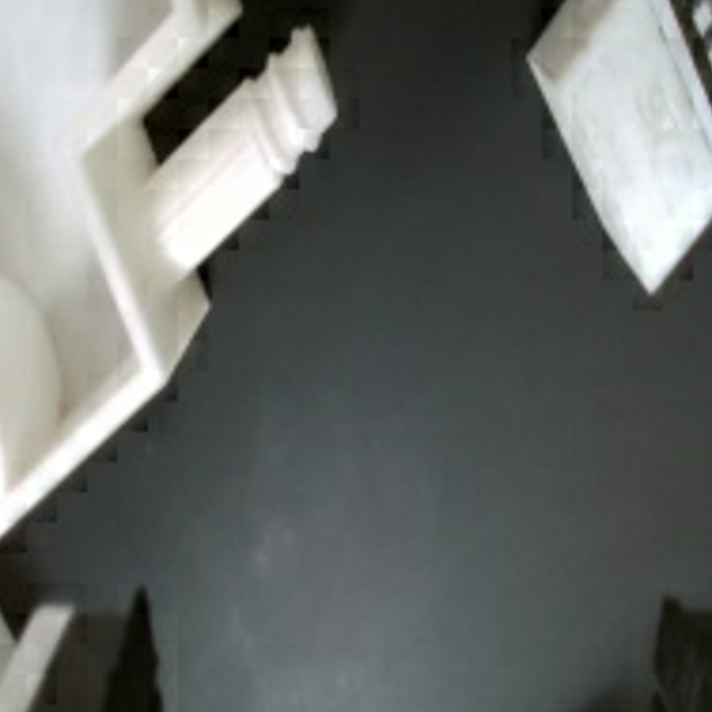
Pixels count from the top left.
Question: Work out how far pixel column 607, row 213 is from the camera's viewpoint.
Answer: Roughly 122 millimeters.

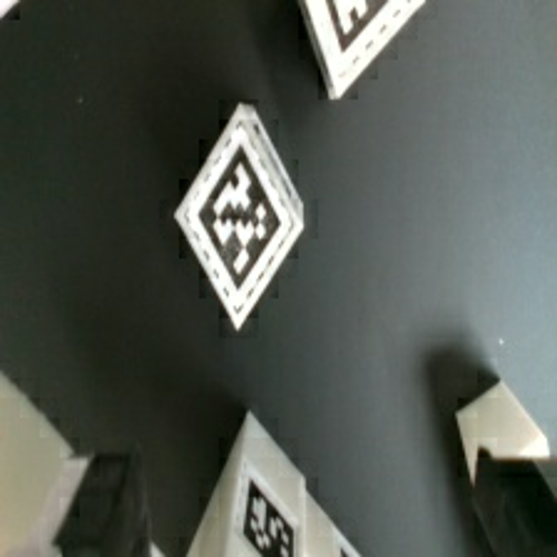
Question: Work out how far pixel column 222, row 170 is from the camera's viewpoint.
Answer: Roughly 126 millimeters.

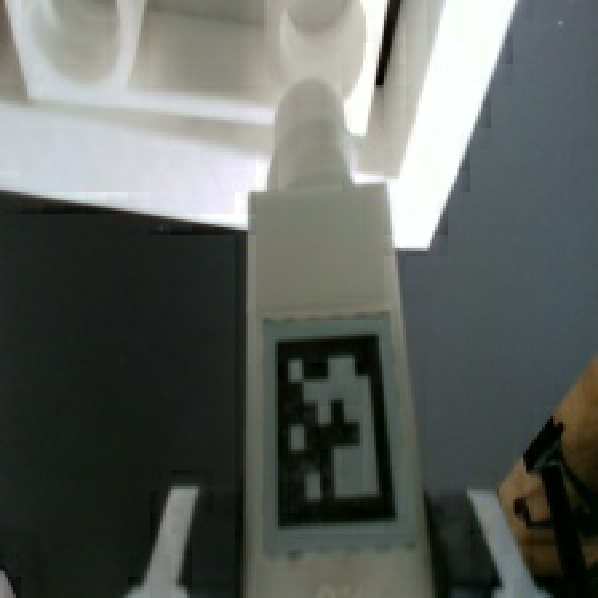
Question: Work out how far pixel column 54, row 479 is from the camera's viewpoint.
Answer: Roughly 279 millimeters.

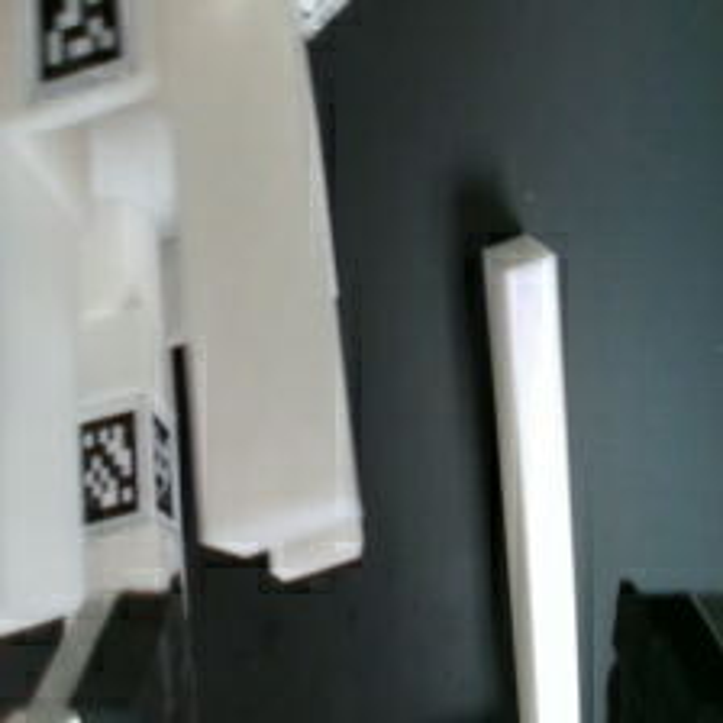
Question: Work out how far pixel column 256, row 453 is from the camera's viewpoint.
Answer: Roughly 104 millimeters.

